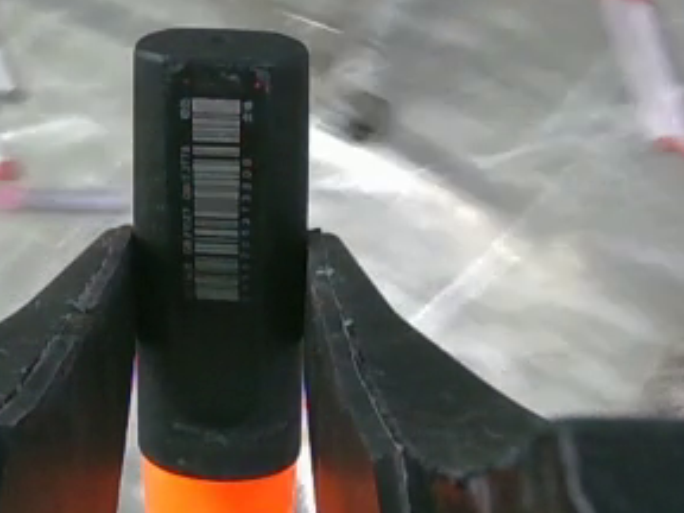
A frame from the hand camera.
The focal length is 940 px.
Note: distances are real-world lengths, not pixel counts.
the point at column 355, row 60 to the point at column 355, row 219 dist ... 80 millimeters
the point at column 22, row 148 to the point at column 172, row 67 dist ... 429 millimeters
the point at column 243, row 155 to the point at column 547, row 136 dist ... 299 millimeters
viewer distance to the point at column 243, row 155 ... 134 millimeters
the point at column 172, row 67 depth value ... 129 millimeters
